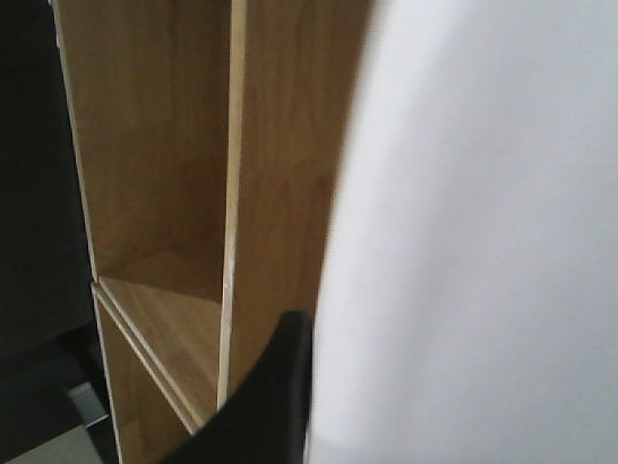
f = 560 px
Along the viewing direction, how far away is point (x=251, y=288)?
around 45.8 cm
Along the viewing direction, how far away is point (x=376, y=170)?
around 10.3 cm
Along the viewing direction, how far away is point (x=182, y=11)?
around 63.5 cm
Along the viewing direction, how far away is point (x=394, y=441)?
around 9.2 cm
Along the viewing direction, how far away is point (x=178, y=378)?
around 64.1 cm
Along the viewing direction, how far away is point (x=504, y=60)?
around 7.2 cm
